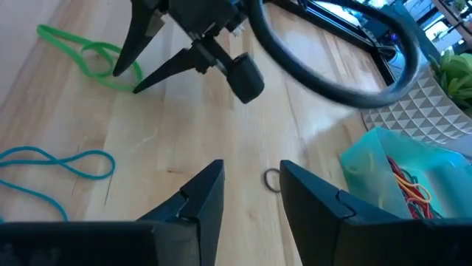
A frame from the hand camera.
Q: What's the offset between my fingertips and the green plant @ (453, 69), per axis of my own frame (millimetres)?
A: right 316, up 17, forward 272
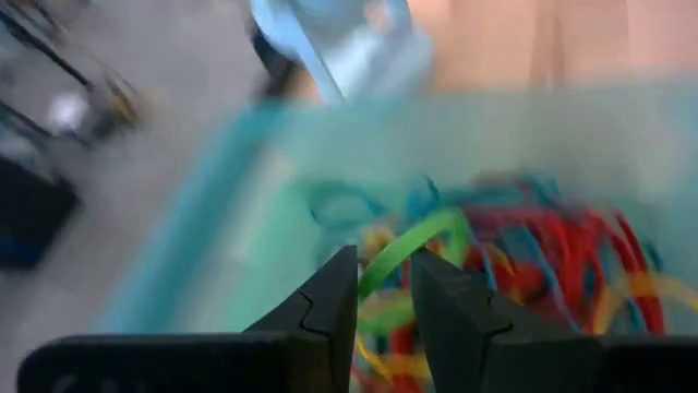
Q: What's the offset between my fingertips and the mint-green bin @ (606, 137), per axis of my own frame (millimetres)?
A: right 135, up 21, forward 103
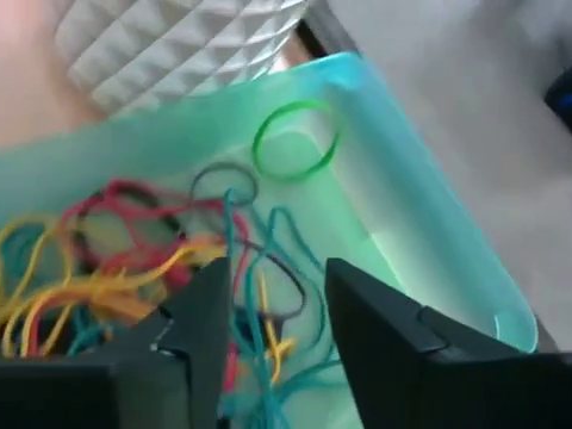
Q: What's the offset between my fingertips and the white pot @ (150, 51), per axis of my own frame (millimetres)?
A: left 53, up 62, forward 82
